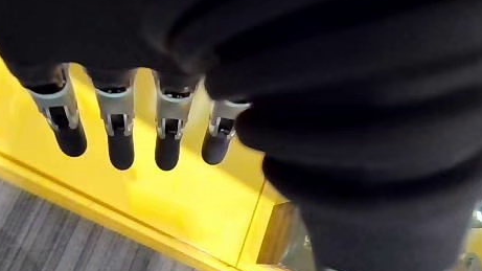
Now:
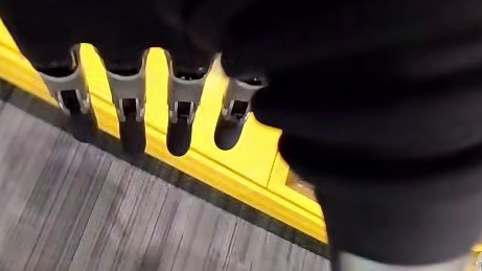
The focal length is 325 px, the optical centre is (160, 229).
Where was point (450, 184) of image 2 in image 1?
on the gripper
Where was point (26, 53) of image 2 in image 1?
on the gripper
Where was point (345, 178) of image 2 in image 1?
on the gripper
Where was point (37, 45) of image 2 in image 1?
on the gripper
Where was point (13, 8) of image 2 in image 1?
on the gripper
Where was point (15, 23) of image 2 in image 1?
on the gripper
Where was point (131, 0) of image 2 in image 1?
on the gripper
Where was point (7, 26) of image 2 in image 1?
on the gripper
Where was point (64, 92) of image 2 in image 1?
on the gripper
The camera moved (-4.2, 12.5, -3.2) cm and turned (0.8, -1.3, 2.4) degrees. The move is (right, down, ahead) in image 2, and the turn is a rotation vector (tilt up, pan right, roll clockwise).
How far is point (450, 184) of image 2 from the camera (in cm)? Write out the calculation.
Same point in image 1: it moves with the camera, so can't triangulate
Estimated depth ≈ 5.3 cm
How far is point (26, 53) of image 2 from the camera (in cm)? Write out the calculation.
Same point in image 1: it moves with the camera, so can't triangulate
Estimated depth ≈ 9.1 cm
